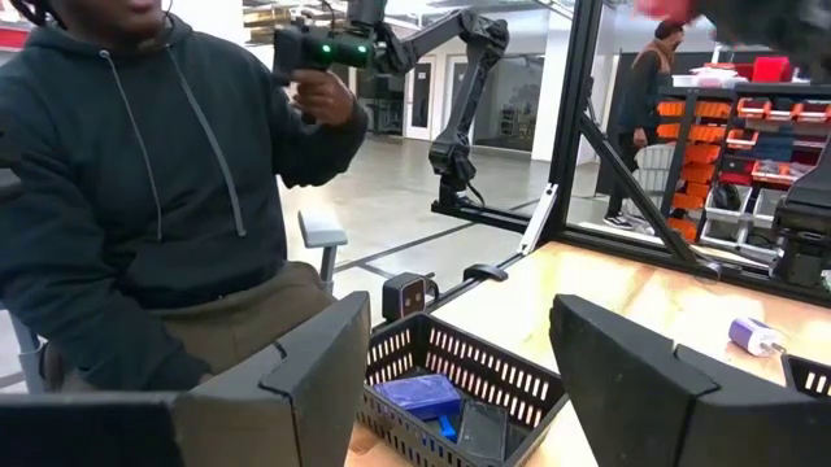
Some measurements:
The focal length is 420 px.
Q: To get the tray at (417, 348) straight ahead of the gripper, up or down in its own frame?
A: down
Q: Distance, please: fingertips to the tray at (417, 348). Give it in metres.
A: 0.291 meters
